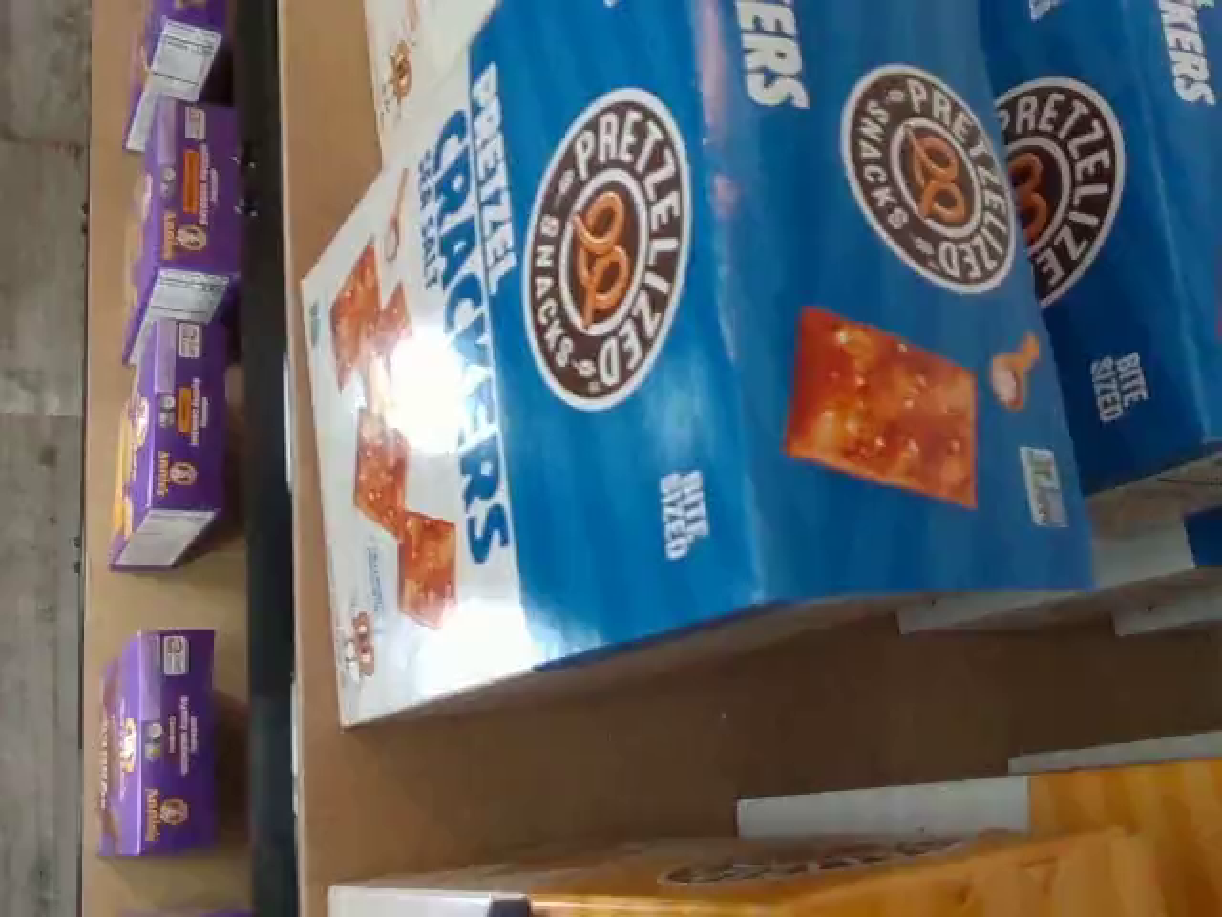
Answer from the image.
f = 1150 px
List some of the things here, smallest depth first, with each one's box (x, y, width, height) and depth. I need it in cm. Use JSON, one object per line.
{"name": "blue pretzel cracker box", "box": [302, 0, 786, 724], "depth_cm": 19.3}
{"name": "orange snack box", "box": [1029, 760, 193, 157], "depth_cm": 25.3}
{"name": "blue pretzel cracker box", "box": [981, 0, 241, 516], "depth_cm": 25.6}
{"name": "purple snack box", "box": [99, 630, 119, 226], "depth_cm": 72.7}
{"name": "purple snack box", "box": [111, 319, 116, 250], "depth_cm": 78.0}
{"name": "purple snack box", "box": [124, 99, 118, 264], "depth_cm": 82.7}
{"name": "purple snack box", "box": [124, 0, 103, 153], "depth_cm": 90.4}

